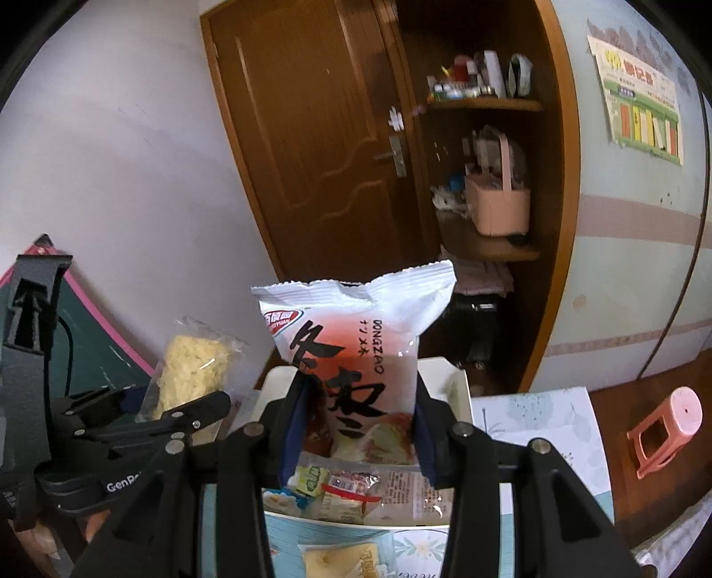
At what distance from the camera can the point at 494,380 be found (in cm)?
112.6

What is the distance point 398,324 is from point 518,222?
795mm

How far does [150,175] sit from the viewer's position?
26.84 inches

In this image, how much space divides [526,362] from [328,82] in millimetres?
1384

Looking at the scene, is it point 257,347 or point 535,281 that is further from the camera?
point 257,347

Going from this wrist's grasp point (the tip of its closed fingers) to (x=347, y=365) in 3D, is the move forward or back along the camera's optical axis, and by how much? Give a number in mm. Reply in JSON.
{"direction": "back", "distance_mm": 37}

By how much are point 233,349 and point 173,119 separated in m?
1.17

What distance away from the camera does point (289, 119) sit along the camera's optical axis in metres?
1.01

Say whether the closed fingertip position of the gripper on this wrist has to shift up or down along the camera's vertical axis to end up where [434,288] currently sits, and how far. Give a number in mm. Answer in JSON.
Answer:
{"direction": "up", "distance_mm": 42}

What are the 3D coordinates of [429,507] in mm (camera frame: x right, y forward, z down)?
(80, 233, 224)

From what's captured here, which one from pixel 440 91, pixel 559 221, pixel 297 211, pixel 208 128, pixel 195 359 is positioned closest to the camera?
pixel 195 359

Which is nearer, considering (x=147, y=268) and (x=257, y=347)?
(x=147, y=268)

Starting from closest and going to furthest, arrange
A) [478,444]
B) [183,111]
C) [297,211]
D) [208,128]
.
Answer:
[478,444] < [183,111] < [208,128] < [297,211]

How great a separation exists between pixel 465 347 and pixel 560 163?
872 mm

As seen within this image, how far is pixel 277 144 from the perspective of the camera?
3.588ft

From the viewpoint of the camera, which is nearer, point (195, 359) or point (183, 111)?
point (195, 359)

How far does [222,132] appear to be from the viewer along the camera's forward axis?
3.348 ft

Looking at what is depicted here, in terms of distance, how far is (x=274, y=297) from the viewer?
0.10 meters

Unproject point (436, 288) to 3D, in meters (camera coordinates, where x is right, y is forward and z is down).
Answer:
(0.027, 0.091, -0.006)

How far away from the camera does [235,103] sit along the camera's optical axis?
960 mm

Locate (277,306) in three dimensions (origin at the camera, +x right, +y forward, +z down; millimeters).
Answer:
(-29, 98, 0)

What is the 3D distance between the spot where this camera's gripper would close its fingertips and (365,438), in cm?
3.6

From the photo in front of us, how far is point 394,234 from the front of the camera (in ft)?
4.27

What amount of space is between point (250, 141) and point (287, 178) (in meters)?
0.28

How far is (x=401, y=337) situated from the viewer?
9.0cm

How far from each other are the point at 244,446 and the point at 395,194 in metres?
1.25

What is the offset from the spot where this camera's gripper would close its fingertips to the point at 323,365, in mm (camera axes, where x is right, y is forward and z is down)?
(-13, -36, -16)
